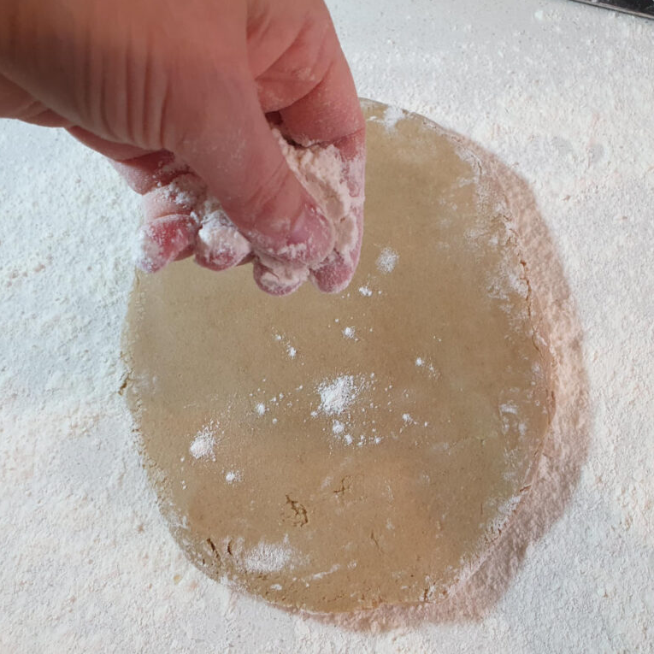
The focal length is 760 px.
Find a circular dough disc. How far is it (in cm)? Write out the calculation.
Position in the image: (350, 393)
Edge pixels: (220, 579), (497, 186)
Span in pixels = sqrt((497 - 220)**2 + (579 - 186)**2) = 481 px
True span ~ 20.0 cm
Depth = focal length * true span / span in pixels = 760 * 20.0 / 481 = 31.6 cm
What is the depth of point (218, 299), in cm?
33.2
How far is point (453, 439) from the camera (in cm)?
30.7
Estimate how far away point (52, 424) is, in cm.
34.5
